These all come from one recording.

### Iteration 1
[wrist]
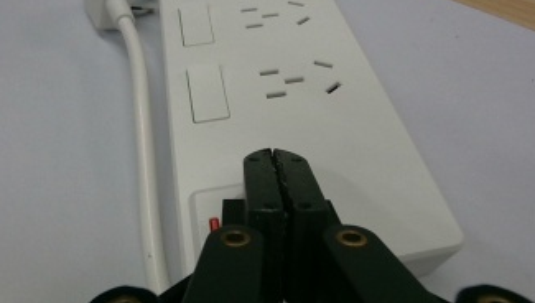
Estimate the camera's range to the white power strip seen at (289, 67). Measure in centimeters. about 15.0 centimetres
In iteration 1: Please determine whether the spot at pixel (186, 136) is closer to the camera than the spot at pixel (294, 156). nope
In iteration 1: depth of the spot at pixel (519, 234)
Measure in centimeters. about 13.8 centimetres

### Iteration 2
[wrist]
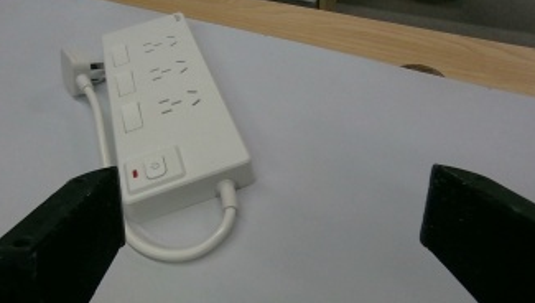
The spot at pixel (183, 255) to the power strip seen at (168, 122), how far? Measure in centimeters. about 9.8 centimetres
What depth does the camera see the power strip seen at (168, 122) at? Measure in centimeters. about 25.7 centimetres
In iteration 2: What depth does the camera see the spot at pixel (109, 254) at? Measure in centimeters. about 8.4 centimetres
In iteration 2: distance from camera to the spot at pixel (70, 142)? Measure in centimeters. about 28.8 centimetres
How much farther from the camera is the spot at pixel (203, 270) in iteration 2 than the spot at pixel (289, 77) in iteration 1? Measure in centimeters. 6.3 centimetres
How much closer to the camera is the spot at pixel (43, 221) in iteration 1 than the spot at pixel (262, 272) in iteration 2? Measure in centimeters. 7.5 centimetres
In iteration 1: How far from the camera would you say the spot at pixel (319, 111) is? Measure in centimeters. about 13.6 centimetres
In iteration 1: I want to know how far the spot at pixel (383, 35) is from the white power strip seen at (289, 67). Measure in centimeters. about 8.4 centimetres
